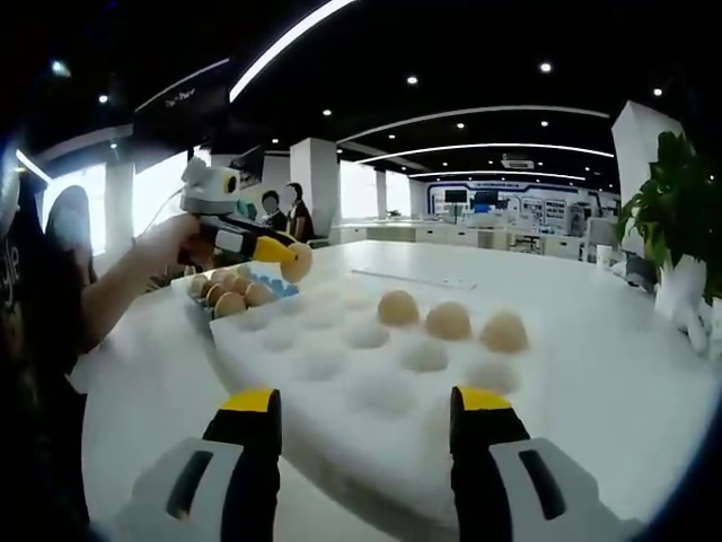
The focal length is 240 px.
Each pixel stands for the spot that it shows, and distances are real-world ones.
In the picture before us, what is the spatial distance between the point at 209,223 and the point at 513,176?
719.4cm

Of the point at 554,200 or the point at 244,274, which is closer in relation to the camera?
the point at 244,274

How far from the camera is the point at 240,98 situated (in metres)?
2.274

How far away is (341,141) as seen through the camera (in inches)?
174.78

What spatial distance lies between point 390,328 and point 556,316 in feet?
0.836

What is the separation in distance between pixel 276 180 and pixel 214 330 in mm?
5424

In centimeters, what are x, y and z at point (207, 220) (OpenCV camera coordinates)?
(-19.2, -7.2, 23.6)

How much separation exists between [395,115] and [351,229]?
2192 mm

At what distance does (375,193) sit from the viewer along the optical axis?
6.082m

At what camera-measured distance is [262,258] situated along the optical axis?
9.86 inches

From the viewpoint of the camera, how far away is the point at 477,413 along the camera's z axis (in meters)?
0.078

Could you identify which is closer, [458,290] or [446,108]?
[458,290]

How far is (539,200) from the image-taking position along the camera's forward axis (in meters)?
4.962

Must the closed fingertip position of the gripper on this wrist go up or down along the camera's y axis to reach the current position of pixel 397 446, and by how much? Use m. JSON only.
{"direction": "down", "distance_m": 0.024}

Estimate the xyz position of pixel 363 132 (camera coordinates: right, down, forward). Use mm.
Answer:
(-30, -2894, 4035)

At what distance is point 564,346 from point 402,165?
6.458 metres

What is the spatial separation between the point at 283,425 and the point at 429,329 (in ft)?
0.453

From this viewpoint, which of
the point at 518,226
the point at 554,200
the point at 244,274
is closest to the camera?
the point at 244,274

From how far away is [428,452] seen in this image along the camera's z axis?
3.43 inches

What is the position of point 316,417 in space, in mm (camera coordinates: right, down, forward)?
(-27, 76, 114)

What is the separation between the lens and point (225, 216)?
27.8 centimetres

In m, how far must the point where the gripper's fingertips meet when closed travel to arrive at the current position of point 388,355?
0.047

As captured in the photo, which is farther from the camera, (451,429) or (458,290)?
(458,290)

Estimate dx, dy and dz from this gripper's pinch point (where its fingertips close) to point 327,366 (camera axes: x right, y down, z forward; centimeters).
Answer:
(-3.8, 0.7, 3.4)

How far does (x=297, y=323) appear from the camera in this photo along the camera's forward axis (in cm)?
23.1

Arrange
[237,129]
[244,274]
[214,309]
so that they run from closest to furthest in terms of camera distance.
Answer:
[214,309] < [244,274] < [237,129]

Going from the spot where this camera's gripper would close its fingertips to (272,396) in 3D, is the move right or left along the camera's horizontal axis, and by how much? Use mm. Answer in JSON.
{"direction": "left", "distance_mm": 54}
